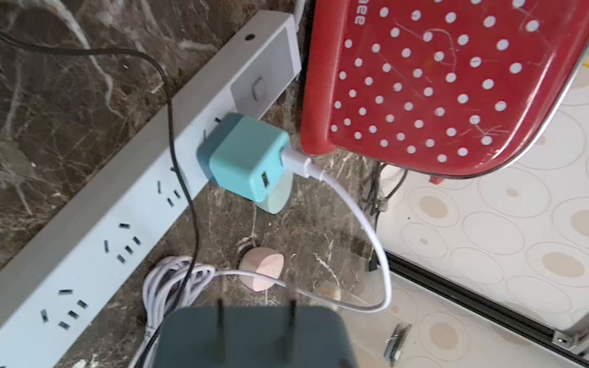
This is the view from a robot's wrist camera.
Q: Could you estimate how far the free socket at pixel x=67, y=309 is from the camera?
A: It's roughly 0.17 metres from the lens.
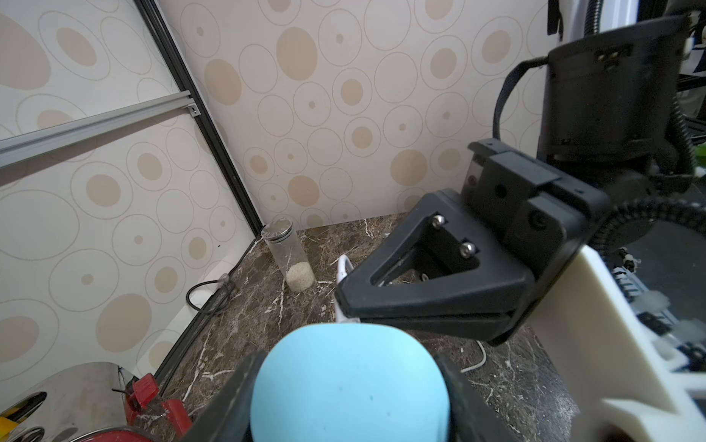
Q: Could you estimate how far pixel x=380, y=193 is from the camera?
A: It's roughly 0.80 metres from the lens.
